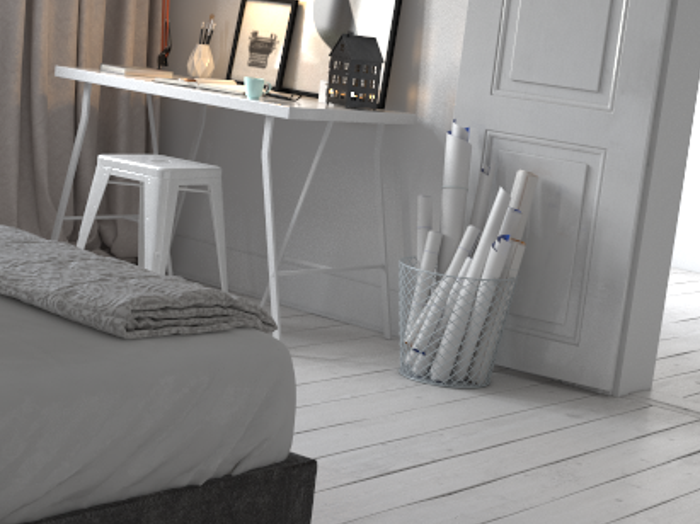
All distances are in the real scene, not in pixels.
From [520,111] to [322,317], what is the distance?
1.16 m

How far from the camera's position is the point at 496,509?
3464 millimetres

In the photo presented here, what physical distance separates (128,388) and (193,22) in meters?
3.78

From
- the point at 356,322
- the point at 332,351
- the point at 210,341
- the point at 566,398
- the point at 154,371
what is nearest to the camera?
the point at 154,371

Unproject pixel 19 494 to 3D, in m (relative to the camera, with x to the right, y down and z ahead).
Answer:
(-0.45, 0.32, 2.07)

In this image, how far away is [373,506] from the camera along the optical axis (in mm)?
3381

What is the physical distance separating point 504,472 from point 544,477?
99 millimetres

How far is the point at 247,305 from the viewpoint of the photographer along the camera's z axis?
255cm

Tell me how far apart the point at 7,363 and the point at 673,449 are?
248 cm

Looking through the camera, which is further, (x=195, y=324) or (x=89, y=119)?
(x=89, y=119)

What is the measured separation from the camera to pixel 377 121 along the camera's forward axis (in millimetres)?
4990

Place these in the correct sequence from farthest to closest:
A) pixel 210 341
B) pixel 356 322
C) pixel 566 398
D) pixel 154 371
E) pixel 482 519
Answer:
pixel 356 322
pixel 566 398
pixel 482 519
pixel 210 341
pixel 154 371

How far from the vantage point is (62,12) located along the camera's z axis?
5.50 metres

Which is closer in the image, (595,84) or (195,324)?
(195,324)

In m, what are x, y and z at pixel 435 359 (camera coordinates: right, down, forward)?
(0.26, 0.30, 4.59)

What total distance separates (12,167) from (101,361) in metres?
3.35

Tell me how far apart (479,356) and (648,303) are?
1.92ft

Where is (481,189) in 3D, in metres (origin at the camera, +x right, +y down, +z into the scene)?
(0.42, -0.23, 4.80)

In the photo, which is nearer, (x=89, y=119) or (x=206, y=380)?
(x=206, y=380)

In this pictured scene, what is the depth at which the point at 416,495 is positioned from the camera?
3490 mm

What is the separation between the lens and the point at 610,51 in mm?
4617

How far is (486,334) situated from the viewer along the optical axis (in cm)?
464

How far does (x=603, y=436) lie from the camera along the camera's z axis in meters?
4.22
